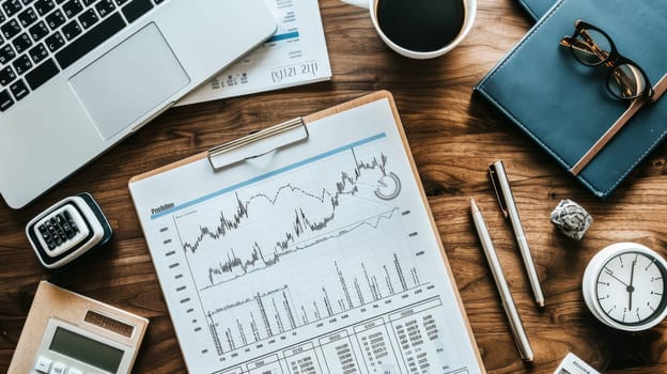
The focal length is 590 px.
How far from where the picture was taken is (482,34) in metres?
0.78

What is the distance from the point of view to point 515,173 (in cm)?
77

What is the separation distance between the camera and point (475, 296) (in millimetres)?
756

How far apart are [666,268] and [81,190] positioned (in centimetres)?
74

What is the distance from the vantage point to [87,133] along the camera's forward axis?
741 millimetres

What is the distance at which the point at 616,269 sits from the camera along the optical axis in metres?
0.73

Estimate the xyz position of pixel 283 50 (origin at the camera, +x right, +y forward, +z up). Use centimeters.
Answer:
(-6, 77, 18)

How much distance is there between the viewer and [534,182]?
30.3 inches

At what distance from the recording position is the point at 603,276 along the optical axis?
729 mm

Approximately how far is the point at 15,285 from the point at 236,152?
34 centimetres

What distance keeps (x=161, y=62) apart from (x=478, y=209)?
1.45ft

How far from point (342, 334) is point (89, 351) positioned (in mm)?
318

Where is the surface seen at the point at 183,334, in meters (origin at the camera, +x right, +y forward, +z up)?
(-0.19, 0.75, -0.19)

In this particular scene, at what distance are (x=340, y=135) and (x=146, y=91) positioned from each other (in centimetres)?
25

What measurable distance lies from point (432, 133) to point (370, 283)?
0.21 m

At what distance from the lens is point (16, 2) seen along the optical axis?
2.35 feet

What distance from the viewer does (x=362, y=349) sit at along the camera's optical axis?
2.43ft

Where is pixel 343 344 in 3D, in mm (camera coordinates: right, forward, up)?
(13, 743, -198)
